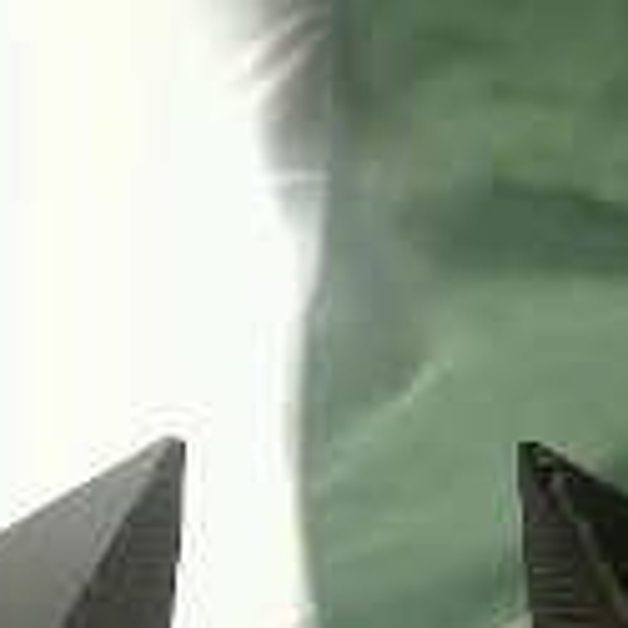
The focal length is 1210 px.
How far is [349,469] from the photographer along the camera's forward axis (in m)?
0.276

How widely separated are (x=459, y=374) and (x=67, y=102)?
0.383 feet

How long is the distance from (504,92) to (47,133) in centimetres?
7.9

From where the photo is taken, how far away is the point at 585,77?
8.43 inches

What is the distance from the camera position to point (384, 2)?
0.614 feet

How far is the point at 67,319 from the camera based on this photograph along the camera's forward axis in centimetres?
21.2

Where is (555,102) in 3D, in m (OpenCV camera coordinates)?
(0.044, -0.038, 0.216)

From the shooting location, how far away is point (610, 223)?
246 millimetres

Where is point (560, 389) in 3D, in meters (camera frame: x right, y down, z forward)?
(0.058, 0.018, 0.284)

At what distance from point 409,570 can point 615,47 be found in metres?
0.162

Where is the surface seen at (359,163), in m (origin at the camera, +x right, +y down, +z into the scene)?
(0.008, -0.026, 0.210)

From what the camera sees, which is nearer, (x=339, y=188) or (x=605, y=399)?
(x=339, y=188)

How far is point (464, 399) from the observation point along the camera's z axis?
0.272 meters

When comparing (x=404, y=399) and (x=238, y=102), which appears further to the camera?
(x=404, y=399)

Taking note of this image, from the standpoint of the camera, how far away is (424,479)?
290 mm

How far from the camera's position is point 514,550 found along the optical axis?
13.09 inches

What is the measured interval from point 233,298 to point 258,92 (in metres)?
0.045

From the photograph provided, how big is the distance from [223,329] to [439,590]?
0.141 metres

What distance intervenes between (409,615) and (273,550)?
0.069 metres

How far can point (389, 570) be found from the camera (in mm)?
317
